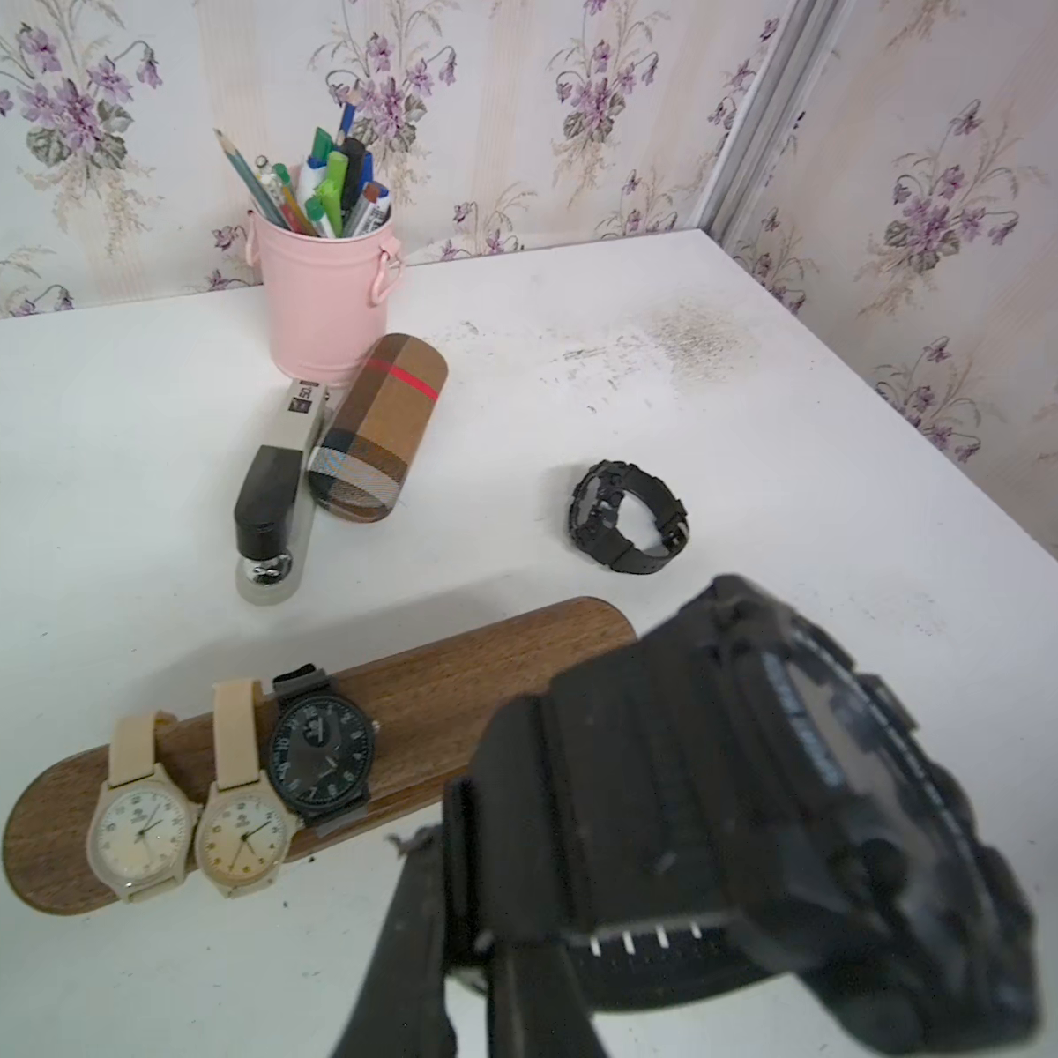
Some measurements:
### Tell me if the dark-dial watch seen at (324, 733) is wider than 9 cm.
A. No
B. Yes
A

### Which is further off, the stapler seen at (278, 504) or the dark-dial watch seen at (324, 733)?
A. the dark-dial watch
B. the stapler
B

### What's the distance to the outer cream watch seen at (142, 817) from the camera position?
A. 20.1 cm
B. 61.8 cm
C. 35.2 cm
D. 108.3 cm
A

